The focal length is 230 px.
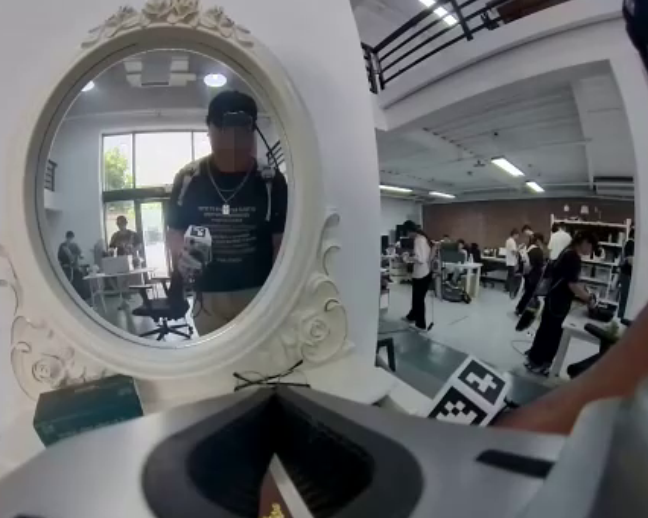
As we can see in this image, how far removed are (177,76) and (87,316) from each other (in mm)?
452

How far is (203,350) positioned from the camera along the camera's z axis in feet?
1.117

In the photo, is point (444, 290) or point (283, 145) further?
point (444, 290)

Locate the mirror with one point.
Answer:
[183,195]

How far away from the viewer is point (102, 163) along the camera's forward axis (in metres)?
0.254

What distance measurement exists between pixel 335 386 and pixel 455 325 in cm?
378.3

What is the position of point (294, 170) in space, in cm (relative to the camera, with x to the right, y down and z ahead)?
(-5.1, -16.4, 41.3)

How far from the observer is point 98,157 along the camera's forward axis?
9.78 inches

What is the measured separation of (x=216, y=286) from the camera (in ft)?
1.227

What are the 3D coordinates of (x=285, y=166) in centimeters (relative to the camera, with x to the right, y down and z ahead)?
(-6.7, -17.4, 41.2)

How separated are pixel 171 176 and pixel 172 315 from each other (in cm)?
24.5

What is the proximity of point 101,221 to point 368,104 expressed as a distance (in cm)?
64.9

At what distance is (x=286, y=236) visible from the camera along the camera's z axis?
41.9cm

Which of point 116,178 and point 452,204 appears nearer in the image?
point 116,178

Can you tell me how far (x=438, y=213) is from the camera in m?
5.563

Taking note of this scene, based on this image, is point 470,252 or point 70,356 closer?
point 70,356

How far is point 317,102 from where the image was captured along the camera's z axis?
44.6 cm

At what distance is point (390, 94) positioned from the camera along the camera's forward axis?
2.571 metres
